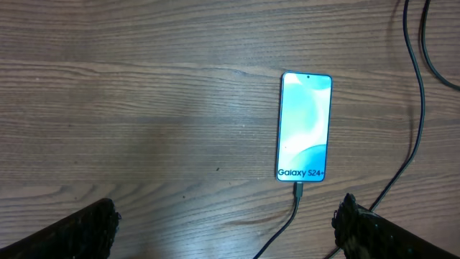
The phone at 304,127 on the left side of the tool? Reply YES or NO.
NO
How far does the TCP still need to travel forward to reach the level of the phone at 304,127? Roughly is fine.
24 centimeters
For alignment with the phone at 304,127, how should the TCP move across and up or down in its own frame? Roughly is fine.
right 11 centimeters; down 7 centimeters
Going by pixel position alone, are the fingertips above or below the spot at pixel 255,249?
above
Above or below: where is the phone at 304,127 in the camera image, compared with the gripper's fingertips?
above
